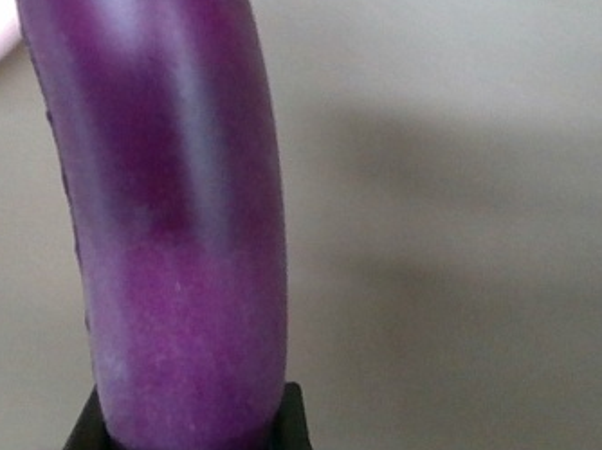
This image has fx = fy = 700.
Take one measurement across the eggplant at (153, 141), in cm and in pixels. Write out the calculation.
True size ≈ 3.4 cm
Endpoints: (59, 160), (273, 119)
Apparent size = √((273 − 59)² + (160 − 119)²) = 218 px
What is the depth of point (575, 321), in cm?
28.1
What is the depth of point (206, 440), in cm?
11.7
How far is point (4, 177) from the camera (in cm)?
32.5
